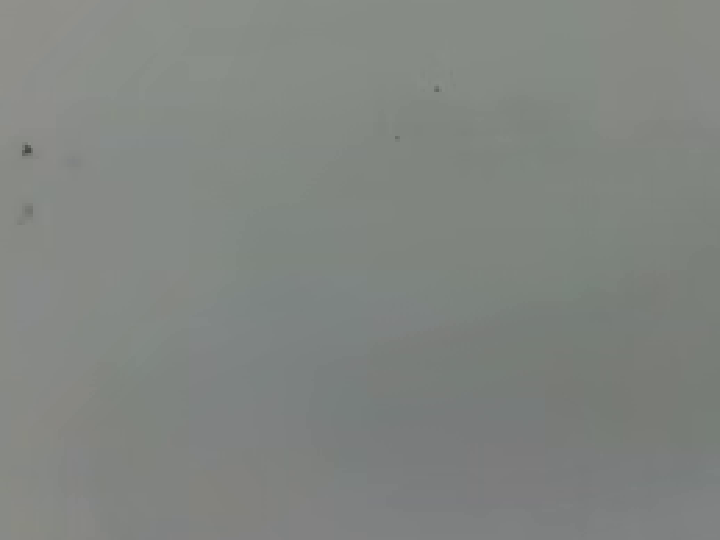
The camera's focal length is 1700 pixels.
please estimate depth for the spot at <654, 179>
0.478 m.
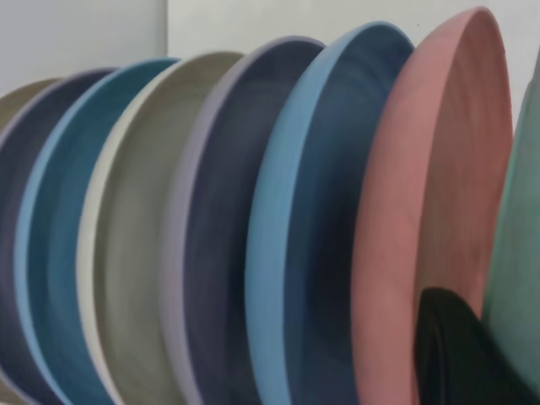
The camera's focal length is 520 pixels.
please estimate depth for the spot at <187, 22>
0.420 m.
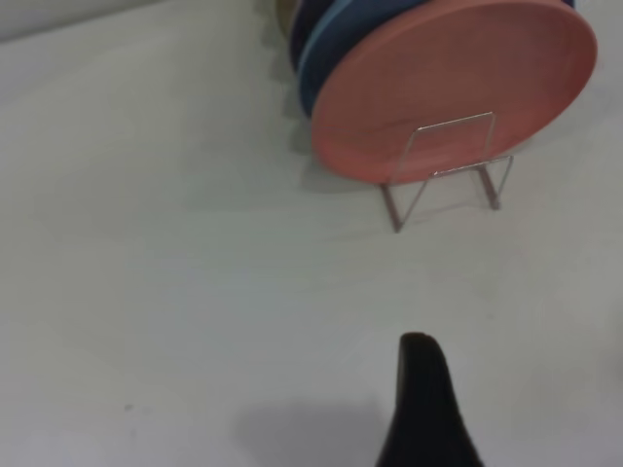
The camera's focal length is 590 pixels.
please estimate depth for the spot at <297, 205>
0.510 m.
